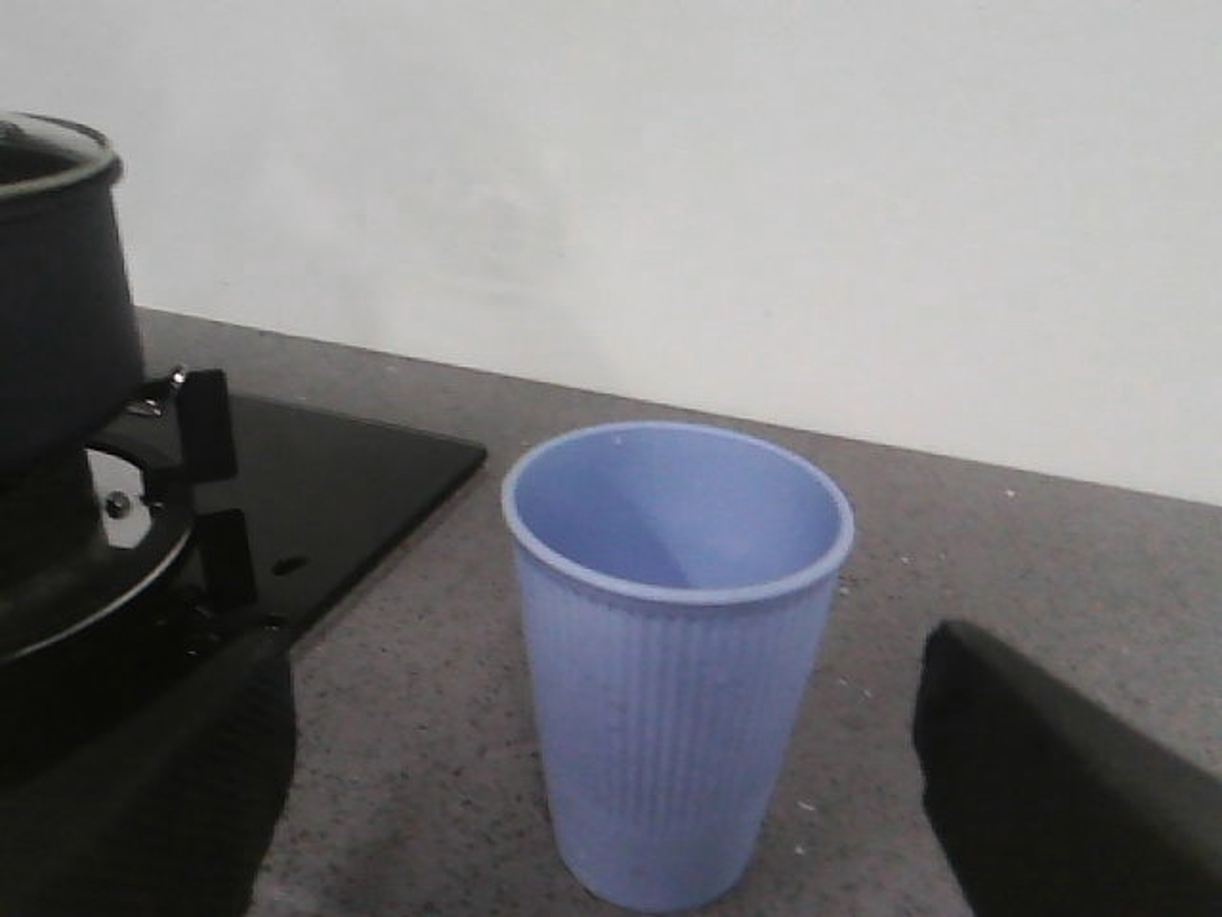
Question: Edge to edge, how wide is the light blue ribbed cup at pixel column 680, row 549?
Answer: It's about 0.067m across.

